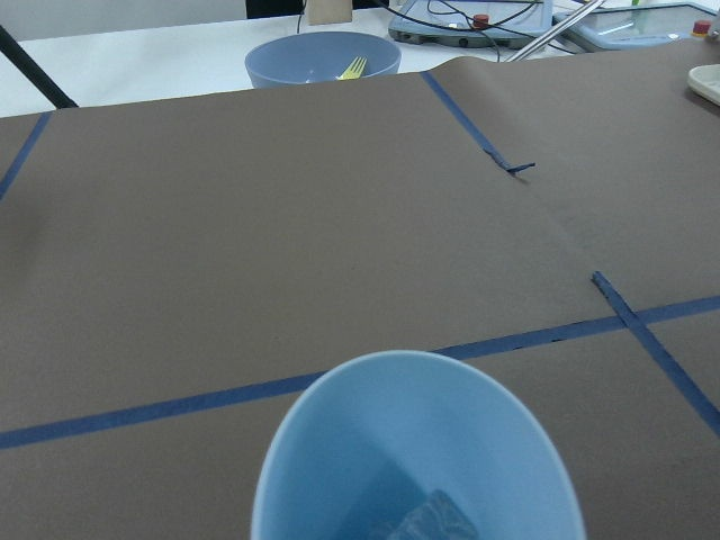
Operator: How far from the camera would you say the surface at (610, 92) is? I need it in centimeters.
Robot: ~53.0 cm.
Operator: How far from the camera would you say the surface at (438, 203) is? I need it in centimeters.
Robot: ~38.7 cm.
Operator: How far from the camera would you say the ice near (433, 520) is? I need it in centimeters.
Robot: ~19.0 cm.
